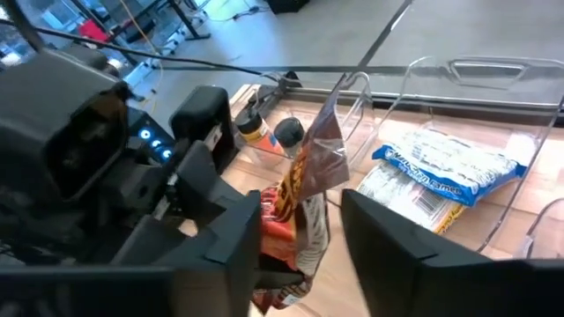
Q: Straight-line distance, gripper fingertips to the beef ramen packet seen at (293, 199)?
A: approximately 12 millimeters
